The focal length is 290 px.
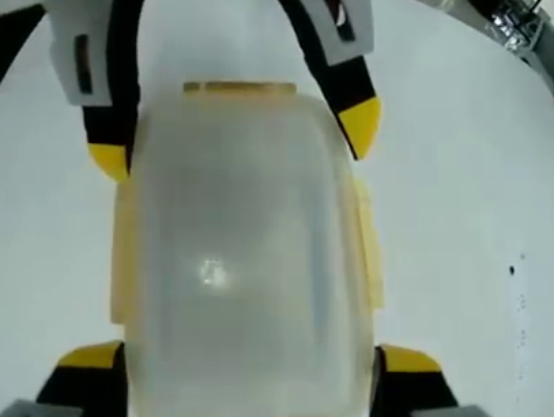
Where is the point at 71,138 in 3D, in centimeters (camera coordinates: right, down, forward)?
(-17.1, -6.0, 19.0)

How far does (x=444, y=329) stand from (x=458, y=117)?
23.8cm

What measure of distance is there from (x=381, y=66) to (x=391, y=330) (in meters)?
0.271

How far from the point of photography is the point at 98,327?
15.1 centimetres

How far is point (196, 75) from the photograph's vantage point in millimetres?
230

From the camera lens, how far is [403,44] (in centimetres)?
31.5

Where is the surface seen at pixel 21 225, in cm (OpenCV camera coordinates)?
(-20.1, 1.4, 15.9)

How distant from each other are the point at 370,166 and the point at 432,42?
296 mm

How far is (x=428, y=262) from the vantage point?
0.692 feet

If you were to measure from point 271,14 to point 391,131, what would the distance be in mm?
196

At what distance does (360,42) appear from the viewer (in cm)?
8.7

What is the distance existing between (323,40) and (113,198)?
17.3 cm

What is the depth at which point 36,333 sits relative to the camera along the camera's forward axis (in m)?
0.137

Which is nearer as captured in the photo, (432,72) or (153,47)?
(153,47)

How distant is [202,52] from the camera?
242 mm

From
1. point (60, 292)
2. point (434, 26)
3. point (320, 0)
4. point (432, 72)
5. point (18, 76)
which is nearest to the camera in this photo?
point (320, 0)

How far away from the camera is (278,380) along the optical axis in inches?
5.76

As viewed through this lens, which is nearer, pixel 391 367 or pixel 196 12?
pixel 391 367

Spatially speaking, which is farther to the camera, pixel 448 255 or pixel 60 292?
pixel 448 255

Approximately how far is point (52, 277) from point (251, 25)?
31.0 cm

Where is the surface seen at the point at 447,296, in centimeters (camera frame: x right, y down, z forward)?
(14.7, 7.3, 20.5)

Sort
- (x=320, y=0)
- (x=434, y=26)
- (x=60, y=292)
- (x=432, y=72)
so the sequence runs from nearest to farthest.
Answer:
(x=320, y=0) < (x=60, y=292) < (x=432, y=72) < (x=434, y=26)

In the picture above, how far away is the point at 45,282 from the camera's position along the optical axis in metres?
0.151
